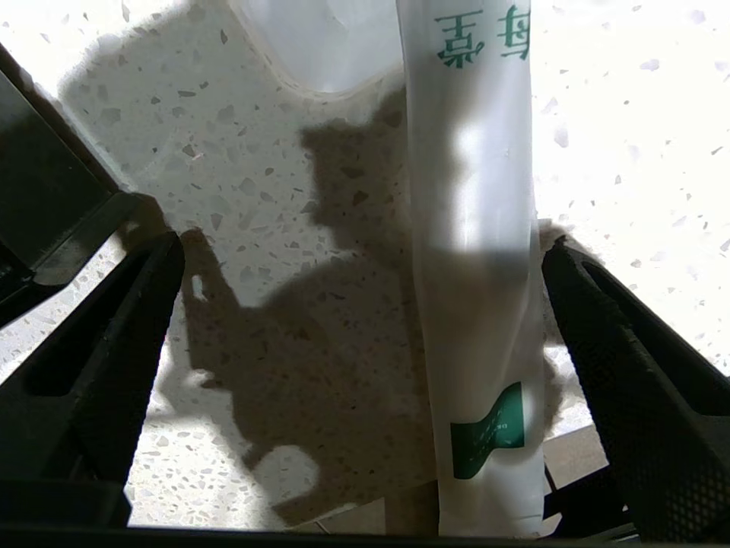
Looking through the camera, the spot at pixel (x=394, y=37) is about 112mm away.
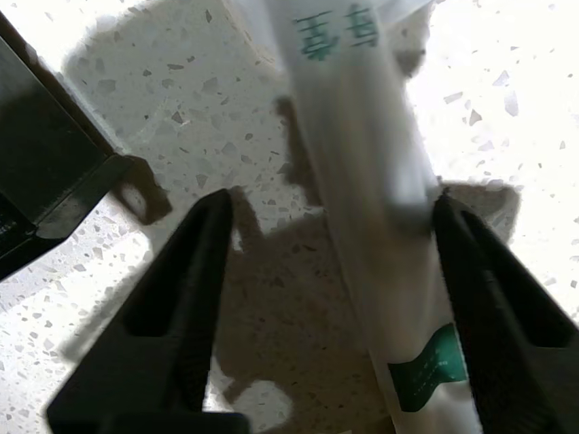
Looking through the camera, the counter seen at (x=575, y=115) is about 116mm away.
